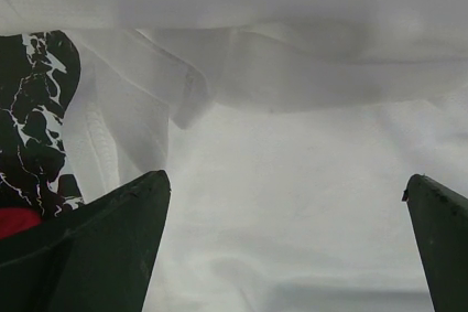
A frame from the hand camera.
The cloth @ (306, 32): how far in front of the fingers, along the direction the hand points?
4.7 centimeters from the fingertips.

